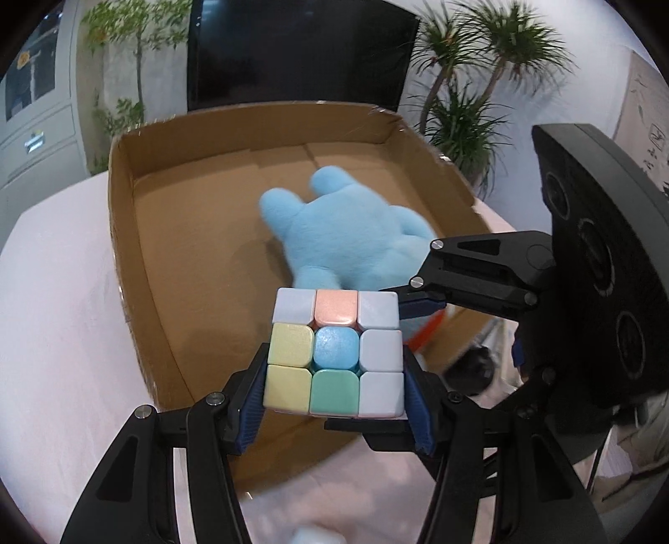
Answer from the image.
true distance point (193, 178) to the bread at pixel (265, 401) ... Not in view
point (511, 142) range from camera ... 1.244 m
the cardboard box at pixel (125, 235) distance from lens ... 0.171 m
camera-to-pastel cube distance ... 0.103 m
